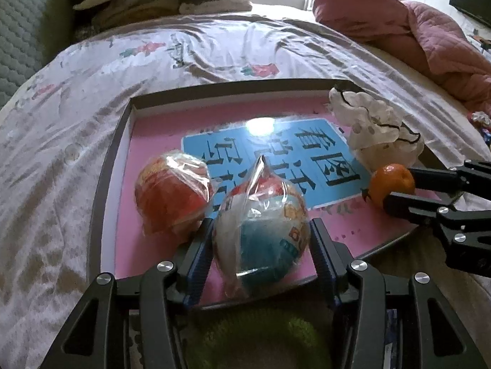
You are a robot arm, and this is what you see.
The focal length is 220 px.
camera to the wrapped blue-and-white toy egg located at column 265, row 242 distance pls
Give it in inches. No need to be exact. Around 4 inches.
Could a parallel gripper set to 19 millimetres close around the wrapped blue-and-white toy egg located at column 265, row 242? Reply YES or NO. NO.
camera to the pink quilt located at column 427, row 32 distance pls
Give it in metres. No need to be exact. Around 0.50 metres.
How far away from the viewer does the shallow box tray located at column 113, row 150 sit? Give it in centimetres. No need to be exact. Around 16 centimetres.
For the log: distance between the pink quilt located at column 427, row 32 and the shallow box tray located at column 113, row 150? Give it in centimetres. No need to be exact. Around 90 centimetres.
